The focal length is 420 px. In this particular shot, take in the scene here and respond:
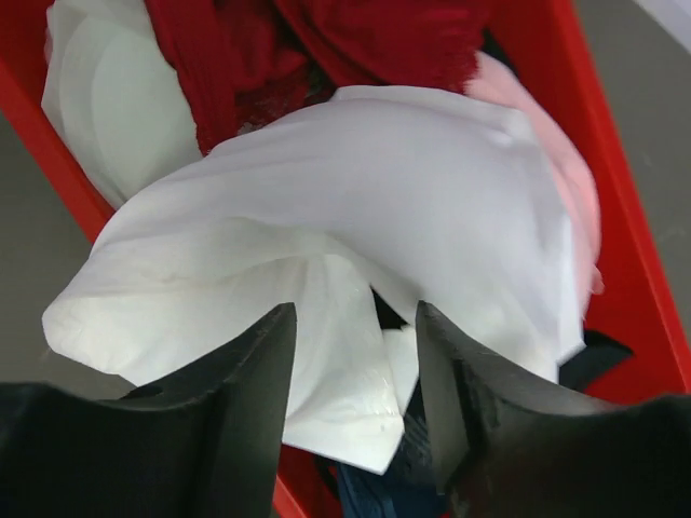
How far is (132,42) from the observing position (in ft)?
0.608

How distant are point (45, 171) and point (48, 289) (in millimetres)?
113

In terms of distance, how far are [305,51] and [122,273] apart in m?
0.130

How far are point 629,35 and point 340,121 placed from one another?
297 mm

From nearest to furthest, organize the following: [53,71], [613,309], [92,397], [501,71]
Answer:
[53,71] < [501,71] < [92,397] < [613,309]

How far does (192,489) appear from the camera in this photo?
64 millimetres

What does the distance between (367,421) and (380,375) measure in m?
0.024

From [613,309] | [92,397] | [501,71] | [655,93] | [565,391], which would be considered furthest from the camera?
[655,93]

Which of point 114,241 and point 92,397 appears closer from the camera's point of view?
point 114,241

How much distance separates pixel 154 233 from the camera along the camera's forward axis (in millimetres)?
156

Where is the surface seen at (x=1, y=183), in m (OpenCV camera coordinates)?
(-0.218, -0.047, 0.261)

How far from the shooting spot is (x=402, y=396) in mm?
205

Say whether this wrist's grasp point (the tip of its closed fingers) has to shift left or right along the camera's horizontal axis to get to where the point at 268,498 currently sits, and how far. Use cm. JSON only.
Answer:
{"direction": "left", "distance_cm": 2.2}

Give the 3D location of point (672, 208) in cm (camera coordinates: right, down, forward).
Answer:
(27.7, -4.4, 36.0)

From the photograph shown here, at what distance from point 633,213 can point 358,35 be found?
0.200 m

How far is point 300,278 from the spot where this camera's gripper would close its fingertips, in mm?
45

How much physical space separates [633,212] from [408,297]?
0.602 feet

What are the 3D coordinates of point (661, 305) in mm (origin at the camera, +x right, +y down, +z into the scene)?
(207, 31, 279)

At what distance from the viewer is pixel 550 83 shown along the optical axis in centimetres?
25.5

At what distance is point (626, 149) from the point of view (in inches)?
13.48

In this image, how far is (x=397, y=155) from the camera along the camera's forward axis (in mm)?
171

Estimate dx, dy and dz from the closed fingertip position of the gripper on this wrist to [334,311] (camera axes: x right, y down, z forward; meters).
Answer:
(-0.009, 0.005, 0.045)

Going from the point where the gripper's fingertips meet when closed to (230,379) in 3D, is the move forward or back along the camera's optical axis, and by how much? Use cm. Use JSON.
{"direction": "back", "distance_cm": 6.8}

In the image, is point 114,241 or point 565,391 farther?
point 114,241

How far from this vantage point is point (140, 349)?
0.168 m

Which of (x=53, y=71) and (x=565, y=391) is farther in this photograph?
(x=53, y=71)

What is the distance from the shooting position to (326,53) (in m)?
0.198
